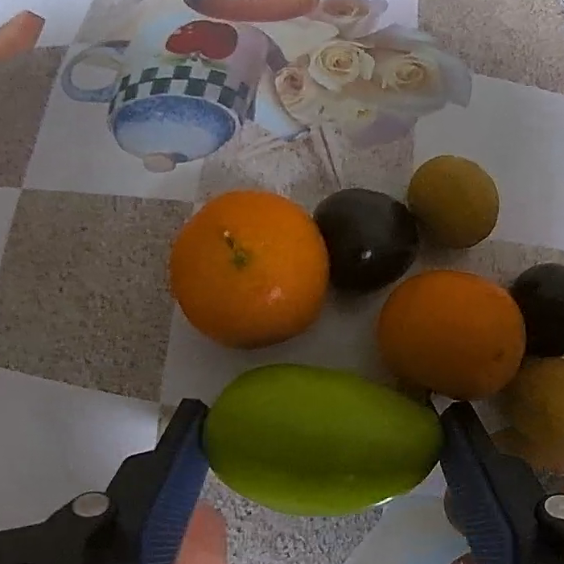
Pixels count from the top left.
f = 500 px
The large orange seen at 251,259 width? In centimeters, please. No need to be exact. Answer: 4
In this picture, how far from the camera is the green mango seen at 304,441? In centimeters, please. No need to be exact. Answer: 10
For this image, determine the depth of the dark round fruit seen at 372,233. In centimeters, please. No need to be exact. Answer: 12
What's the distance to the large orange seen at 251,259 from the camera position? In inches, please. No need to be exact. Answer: 4
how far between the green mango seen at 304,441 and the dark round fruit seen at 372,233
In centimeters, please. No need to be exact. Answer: 5
